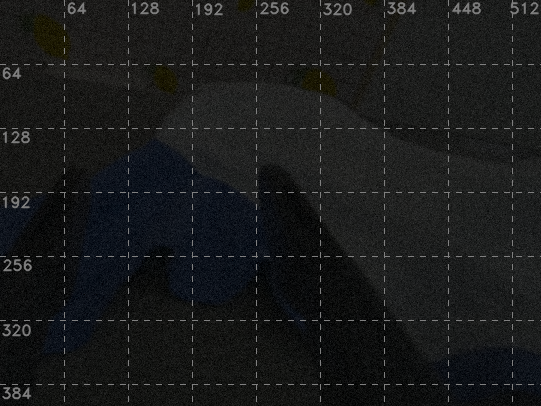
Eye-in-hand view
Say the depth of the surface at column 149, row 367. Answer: About 0.197 m from the camera.
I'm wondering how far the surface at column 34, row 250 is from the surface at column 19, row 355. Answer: roughly 0.018 m
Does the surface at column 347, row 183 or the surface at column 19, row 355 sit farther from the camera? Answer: The surface at column 347, row 183 is farther.
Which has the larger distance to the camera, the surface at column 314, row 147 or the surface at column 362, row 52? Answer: That's the surface at column 362, row 52.
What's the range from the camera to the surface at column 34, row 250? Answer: Close to 0.073 m.
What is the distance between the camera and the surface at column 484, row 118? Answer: Close to 1.293 m.
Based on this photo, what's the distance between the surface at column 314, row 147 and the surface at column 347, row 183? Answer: I'd say 0.041 m.
